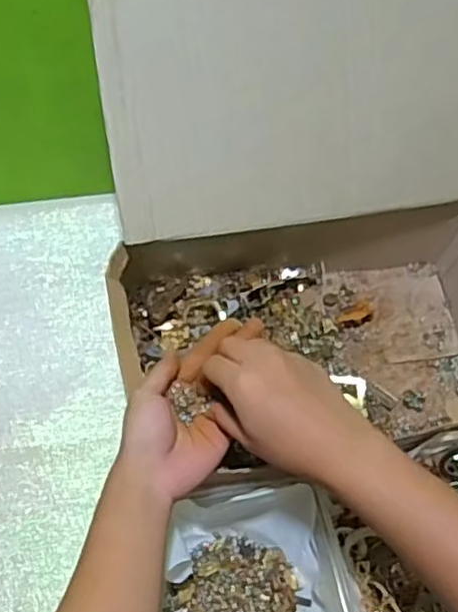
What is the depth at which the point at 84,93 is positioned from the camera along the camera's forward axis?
0.634 m

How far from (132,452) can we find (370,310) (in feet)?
1.069

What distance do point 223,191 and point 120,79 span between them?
11.8 cm

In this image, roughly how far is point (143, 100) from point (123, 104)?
17 millimetres

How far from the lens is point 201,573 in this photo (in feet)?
1.717

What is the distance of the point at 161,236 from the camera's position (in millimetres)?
585

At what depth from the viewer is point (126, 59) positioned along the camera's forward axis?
0.575 meters

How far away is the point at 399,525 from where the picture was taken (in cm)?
38.0

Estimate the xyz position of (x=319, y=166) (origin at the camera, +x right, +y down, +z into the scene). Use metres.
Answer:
(0.075, -0.112, 0.626)

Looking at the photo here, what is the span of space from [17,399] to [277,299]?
26.1 centimetres

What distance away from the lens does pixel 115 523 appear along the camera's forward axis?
40.7 cm

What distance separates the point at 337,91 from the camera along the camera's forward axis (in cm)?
62.0

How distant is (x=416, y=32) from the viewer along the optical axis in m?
0.614

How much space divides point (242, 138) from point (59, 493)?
0.342m

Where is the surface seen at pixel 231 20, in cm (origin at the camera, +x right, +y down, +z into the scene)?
(-0.1, -21.6, 59.3)

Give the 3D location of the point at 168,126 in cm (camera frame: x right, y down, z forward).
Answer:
(-5.2, -13.9, 59.2)

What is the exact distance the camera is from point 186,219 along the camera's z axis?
0.593 metres
